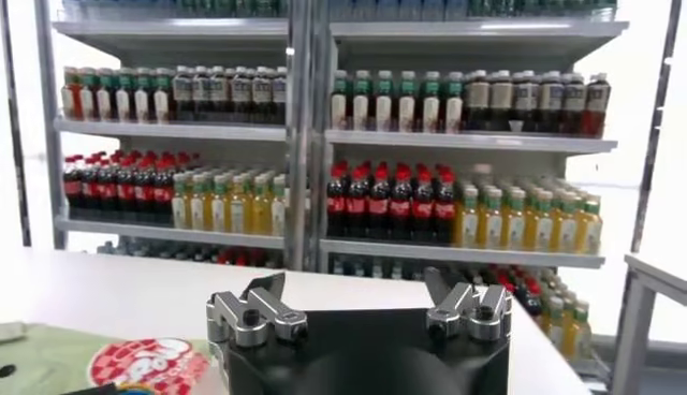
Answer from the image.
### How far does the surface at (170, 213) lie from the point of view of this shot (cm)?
126.6 centimetres or so.

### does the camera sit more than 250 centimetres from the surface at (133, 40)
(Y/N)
N.

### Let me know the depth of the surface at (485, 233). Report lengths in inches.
I'd estimate 44.0 inches.

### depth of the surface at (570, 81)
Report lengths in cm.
Depth: 106.3 centimetres.

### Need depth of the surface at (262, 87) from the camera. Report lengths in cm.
Its depth is about 119.1 centimetres.

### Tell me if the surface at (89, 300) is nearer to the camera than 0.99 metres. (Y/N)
Y.

